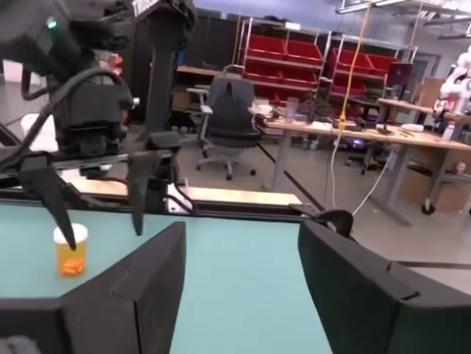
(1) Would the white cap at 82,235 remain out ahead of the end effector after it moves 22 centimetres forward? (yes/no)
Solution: Yes
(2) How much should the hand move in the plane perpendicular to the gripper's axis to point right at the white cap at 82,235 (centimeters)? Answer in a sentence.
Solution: Lining the jaws up with the white cap at 82,235 requires a translation of 20.0 centimetres left and 18.5 centimetres down.
